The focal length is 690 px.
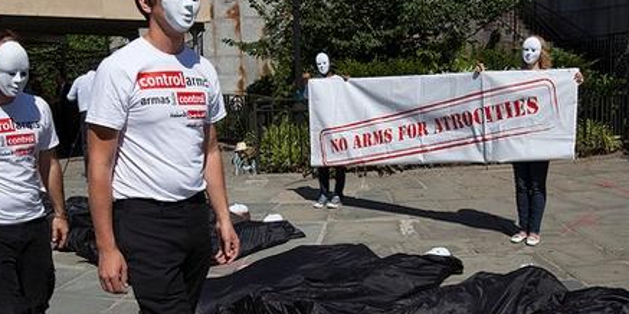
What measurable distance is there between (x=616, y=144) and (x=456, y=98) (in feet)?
19.2

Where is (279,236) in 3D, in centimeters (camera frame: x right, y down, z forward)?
(-33, 78, 667)

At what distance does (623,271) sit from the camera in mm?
5438

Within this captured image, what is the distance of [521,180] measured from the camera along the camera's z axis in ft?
21.4

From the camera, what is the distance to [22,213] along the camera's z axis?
11.6 ft

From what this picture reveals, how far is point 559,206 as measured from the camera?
26.3 feet

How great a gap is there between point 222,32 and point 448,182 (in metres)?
11.1

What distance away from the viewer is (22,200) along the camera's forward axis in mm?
3543

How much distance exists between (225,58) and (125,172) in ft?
55.8

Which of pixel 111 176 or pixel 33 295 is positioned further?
pixel 33 295

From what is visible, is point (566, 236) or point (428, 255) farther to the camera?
point (566, 236)

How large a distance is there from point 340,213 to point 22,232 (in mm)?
4871

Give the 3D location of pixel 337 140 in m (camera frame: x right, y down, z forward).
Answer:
(0.28, -0.20, 8.14)

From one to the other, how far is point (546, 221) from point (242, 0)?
13460mm

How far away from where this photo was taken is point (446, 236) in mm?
6787

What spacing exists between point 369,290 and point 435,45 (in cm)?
923

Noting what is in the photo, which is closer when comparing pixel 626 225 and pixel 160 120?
pixel 160 120

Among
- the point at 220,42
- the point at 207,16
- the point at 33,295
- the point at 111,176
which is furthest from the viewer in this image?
the point at 220,42

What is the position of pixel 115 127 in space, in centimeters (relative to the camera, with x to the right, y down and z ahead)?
(-75, -11, 260)

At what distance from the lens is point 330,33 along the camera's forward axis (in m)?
13.4

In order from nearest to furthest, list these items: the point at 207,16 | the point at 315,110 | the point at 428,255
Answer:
the point at 428,255 → the point at 315,110 → the point at 207,16

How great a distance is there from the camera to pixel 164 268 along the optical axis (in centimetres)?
270

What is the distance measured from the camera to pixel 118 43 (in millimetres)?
22156
